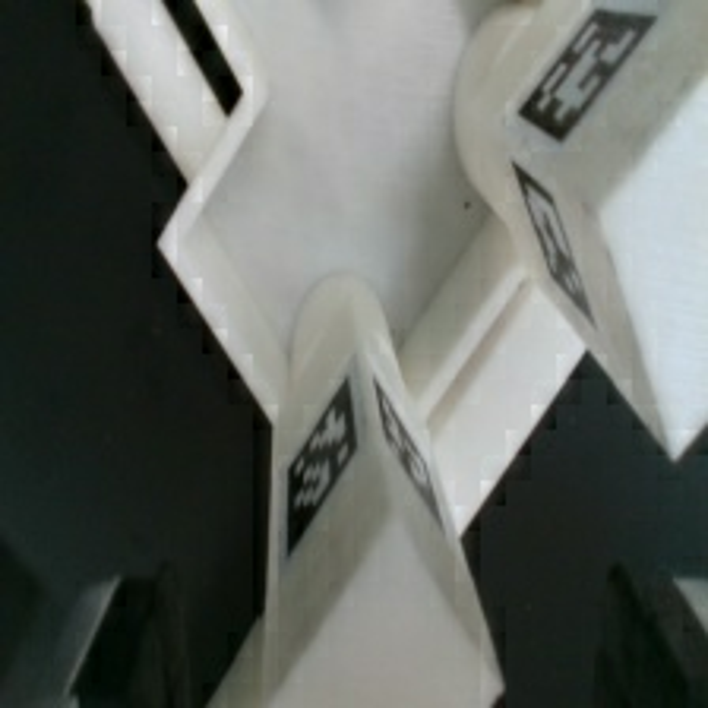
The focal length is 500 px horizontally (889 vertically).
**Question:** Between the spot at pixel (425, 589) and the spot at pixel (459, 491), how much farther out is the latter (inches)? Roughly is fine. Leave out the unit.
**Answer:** 3

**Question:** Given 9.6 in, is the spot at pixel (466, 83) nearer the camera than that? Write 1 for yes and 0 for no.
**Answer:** 1

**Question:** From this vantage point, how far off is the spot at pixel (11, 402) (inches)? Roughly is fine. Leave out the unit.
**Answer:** 6

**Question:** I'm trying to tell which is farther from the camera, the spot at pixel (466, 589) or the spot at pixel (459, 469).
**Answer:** spot at pixel (459, 469)

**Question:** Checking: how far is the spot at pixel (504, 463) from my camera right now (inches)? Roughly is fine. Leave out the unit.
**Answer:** 6

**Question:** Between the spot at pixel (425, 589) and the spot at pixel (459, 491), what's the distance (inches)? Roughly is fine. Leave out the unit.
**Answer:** 3

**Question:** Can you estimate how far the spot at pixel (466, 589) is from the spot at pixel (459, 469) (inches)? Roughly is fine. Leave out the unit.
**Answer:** 2

